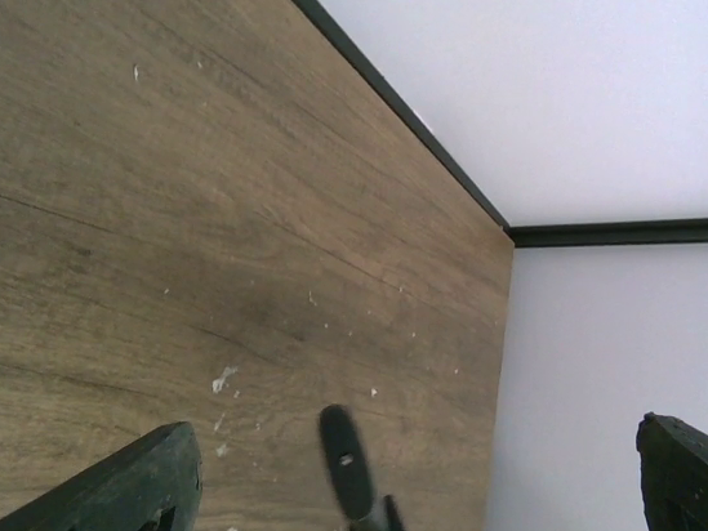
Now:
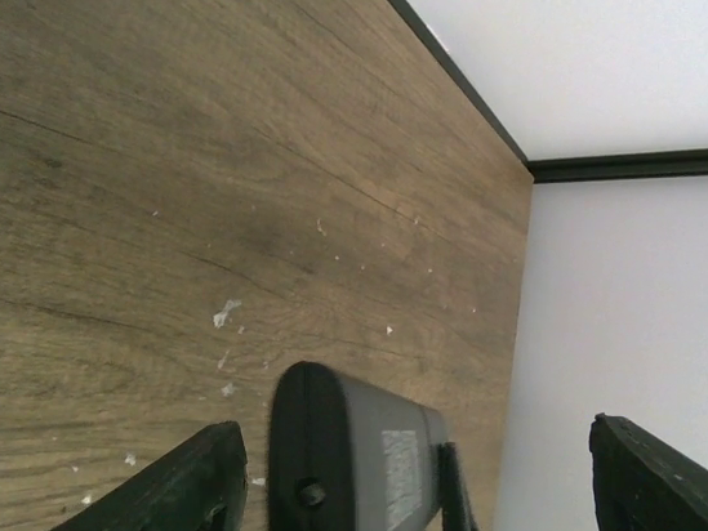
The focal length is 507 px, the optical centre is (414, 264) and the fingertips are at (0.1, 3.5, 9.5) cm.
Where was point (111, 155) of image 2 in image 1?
[132, 242]
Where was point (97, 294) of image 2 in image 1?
[112, 364]
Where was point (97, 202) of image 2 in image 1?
[117, 284]
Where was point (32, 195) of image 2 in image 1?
[65, 279]
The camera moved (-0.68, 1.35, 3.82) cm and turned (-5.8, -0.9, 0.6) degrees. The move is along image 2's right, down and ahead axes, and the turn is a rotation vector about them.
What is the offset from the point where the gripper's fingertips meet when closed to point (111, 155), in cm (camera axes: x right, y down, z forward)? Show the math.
In image 1: (132, 242)
Lens distortion: small
Corrected for the turn = (132, 242) rotated by (5.8, 0.9, -0.6) degrees = (139, 194)
Shift in y = 194 − 155 = 39 px
Pixels from centre = 194 − 264 = -70 px
Depth = (focal length × move down − pixels from centre × move ahead) ÷ shift = (507 × 1.35 − (-70) × 3.82) ÷ 39 = (684.45 − (-267.4)) ÷ 39 = 951.85 ÷ 39 = 24.4 cm
Right of the camera ≈ -14.8 cm
Down from the camera ≈ -5.3 cm
From the fingertips = (right, down, depth) − fingertips = (-14.8, -5.3, 24.4) − (0.1, 3.5, 9.5) = (-14.9, -8.8, 14.9) cm
Between the fingers? no
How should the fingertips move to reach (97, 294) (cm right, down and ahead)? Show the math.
In image 1: (112, 364)
Lens distortion: small
Corrected for the turn = (112, 364) rotated by (5.8, 0.9, -0.6) degrees = (128, 314)
Shift in x = 128 − 97 = 31 px
Pixels from centre = 128 − 414 = -286 px
Depth = (focal length × move right − pixels from centre × move ahead) ÷ shift = (507 × (-0.68) − (-286) × 3.82) ÷ 31 = (-344.76 − (-1092.52)) ÷ 31 = 747.76 ÷ 31 = 24.1 cm
Right of the camera ≈ -15.3 cm
Down from the camera ≈ 1.4 cm
From the fingertips = (right, down, depth) − fingertips = (-15.3, 1.4, 24.1) − (0.1, 3.5, 9.5) = (-15.4, -2.1, 14.6) cm
Between the fingers? no
